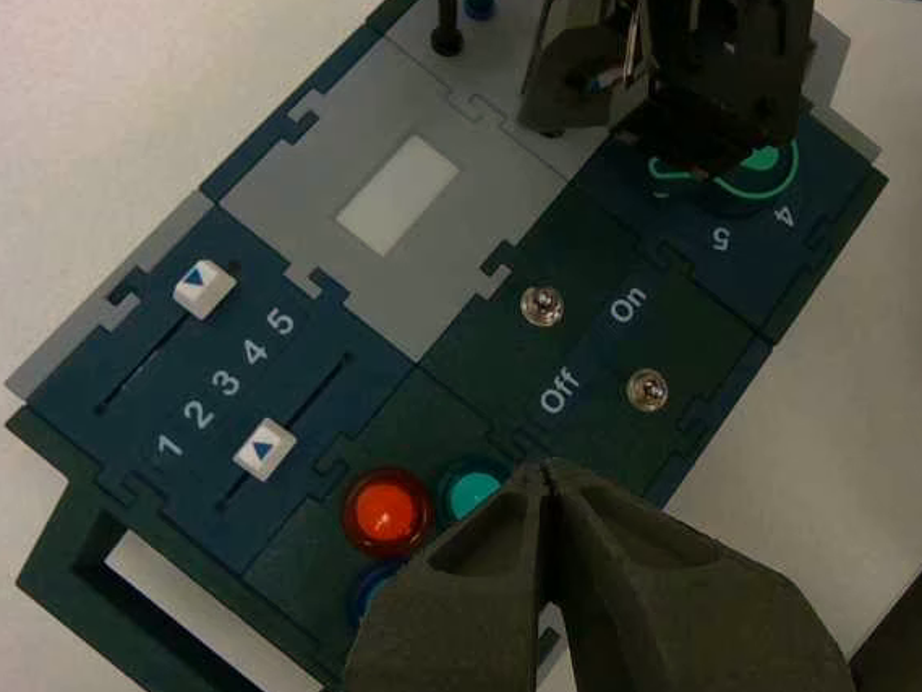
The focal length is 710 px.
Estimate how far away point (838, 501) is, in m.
0.346
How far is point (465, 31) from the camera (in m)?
0.295
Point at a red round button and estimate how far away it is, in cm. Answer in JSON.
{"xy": [388, 496], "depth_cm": 25.2}
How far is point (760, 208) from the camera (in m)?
0.287
